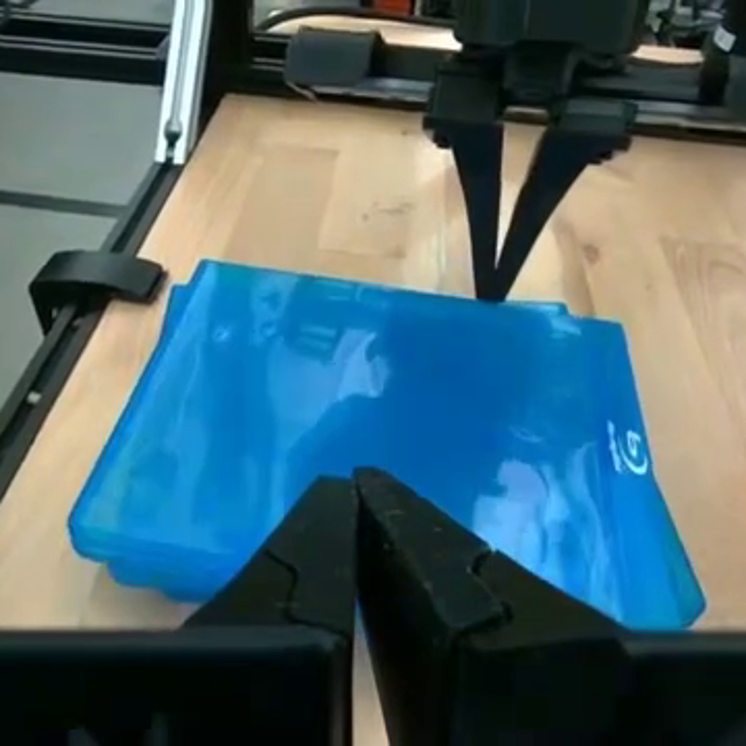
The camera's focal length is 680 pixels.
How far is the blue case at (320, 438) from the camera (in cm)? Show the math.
Physical size ≈ 17.8 cm
Opposite edges: (116, 425), (650, 459)
Apparent size = √((650 - 116)² + (459 - 425)²) = 535 px
Depth = focal length · physical size / apparent size = 680 · 17.8 / 535 = 22.6 cm
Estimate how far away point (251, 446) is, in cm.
21.6
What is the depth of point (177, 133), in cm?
41.8
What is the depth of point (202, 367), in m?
0.237
